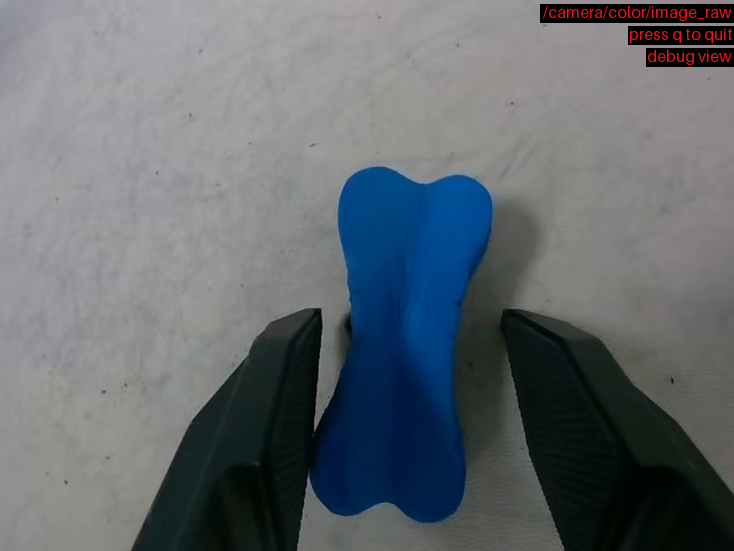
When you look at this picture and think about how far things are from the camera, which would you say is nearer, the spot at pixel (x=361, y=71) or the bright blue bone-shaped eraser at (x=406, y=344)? The bright blue bone-shaped eraser at (x=406, y=344)
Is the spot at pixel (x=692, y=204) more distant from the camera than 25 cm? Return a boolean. False
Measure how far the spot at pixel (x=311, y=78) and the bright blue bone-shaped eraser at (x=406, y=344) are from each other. 9.2 cm
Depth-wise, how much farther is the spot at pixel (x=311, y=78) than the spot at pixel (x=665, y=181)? 3.2 cm
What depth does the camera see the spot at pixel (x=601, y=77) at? 11.7 cm
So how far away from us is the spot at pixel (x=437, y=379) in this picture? 8.8 cm
